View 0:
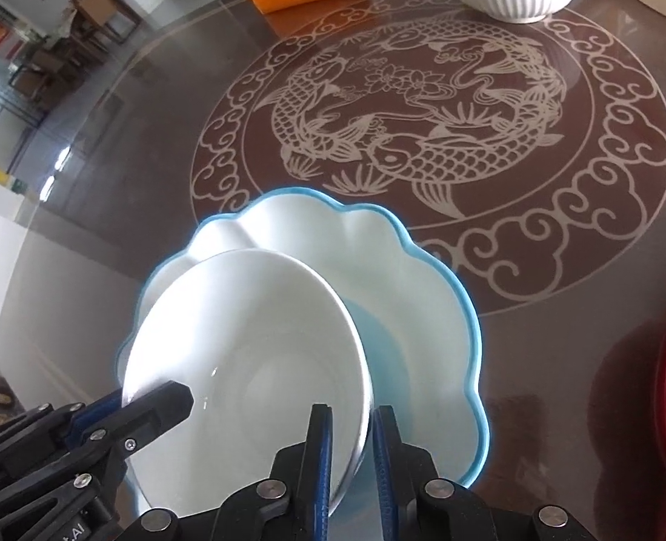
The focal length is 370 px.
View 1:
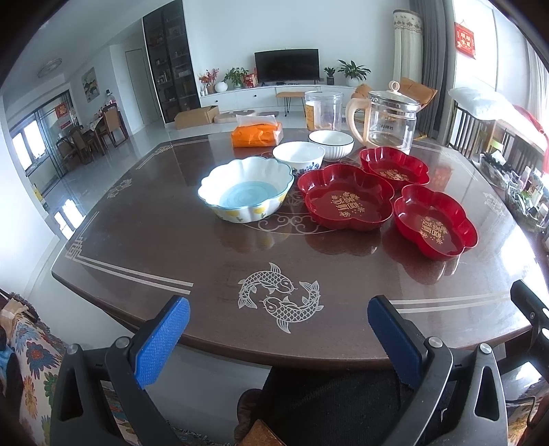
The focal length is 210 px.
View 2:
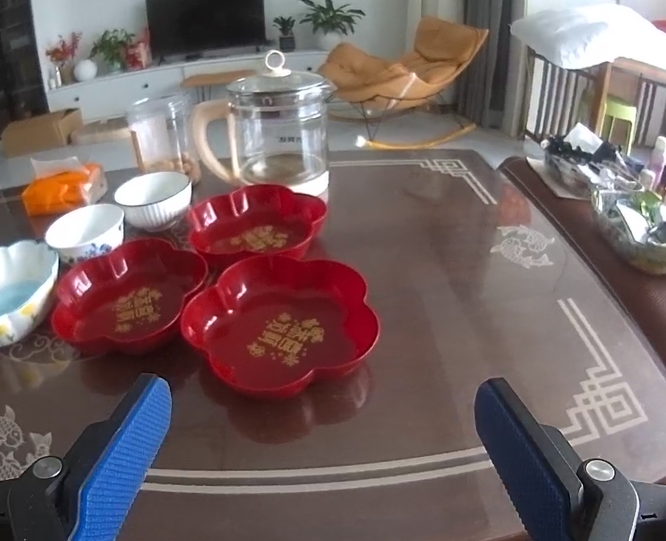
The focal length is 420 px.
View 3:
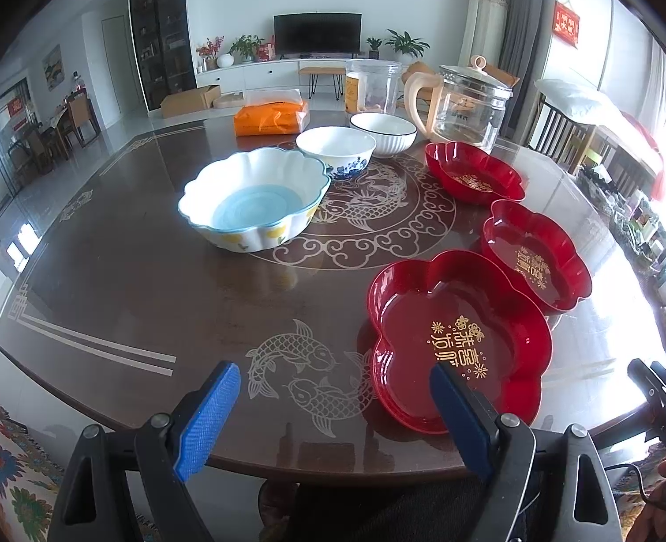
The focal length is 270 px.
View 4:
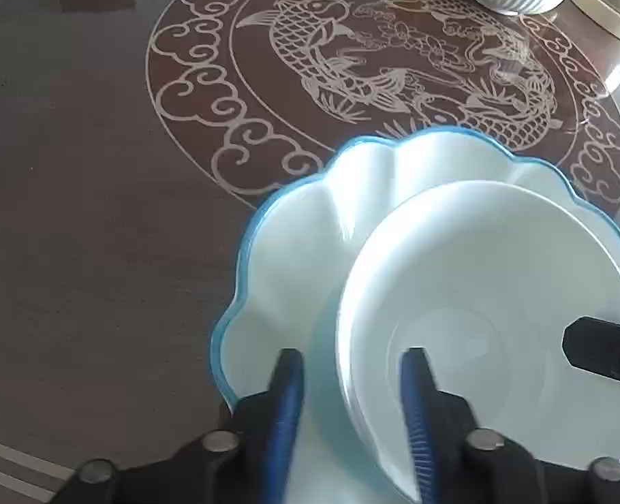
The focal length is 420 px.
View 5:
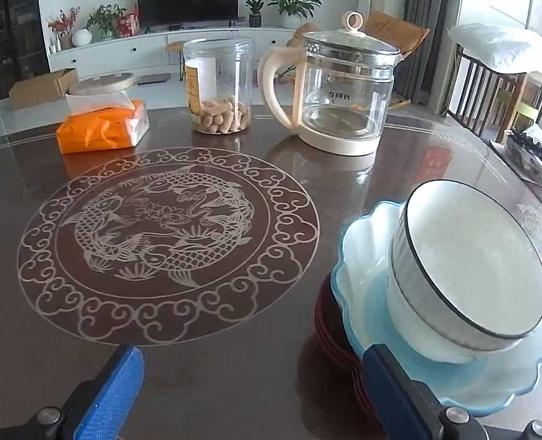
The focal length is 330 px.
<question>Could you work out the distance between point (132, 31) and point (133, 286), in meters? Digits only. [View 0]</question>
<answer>4.454</answer>
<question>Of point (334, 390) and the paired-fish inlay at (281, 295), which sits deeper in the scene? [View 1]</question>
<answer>paired-fish inlay at (281, 295)</answer>
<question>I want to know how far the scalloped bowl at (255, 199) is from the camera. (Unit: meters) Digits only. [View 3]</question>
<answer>0.337</answer>
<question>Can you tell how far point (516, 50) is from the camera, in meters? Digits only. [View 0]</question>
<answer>0.209</answer>
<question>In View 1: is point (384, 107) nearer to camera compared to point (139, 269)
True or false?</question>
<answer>false</answer>
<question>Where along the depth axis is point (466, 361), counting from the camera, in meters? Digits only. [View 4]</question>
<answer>0.148</answer>
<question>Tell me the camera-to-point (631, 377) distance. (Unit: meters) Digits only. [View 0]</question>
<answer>0.117</answer>
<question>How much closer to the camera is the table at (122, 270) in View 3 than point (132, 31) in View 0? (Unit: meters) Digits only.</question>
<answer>2.823</answer>
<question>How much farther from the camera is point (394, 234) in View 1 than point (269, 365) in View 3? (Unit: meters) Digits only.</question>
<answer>0.108</answer>
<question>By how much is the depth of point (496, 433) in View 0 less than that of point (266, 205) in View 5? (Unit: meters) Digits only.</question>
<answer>0.251</answer>
